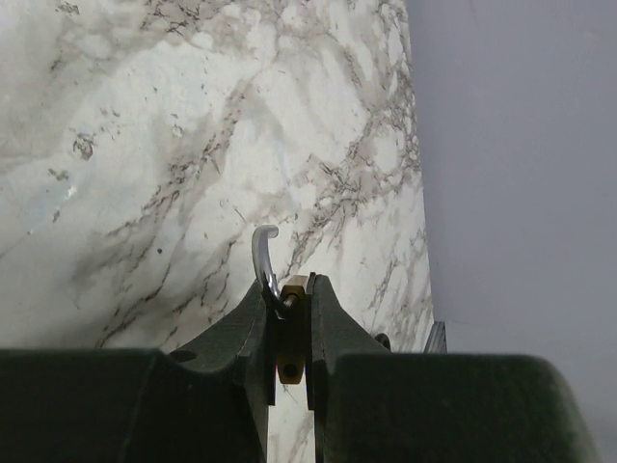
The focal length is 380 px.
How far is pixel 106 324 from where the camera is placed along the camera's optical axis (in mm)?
134

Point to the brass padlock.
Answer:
(291, 352)

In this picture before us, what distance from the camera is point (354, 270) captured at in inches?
13.10

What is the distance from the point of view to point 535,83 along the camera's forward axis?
18.11 inches

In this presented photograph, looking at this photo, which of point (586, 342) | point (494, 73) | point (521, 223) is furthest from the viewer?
point (586, 342)

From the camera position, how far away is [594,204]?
0.49 m

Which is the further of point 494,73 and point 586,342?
point 586,342

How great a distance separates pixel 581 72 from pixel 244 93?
441 mm

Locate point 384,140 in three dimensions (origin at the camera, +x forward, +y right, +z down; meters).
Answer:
(0.398, 0.076, -0.101)

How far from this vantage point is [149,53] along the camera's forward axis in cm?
14.6

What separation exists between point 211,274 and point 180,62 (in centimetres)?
9.5

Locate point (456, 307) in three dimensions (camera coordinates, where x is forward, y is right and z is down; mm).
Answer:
(645, 248, 122)

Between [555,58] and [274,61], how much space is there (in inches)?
15.59

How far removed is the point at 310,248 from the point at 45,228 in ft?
0.56

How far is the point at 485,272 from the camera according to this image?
594mm

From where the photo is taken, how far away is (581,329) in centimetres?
57.0

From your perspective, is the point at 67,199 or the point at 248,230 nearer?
the point at 67,199

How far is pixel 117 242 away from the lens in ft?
0.45
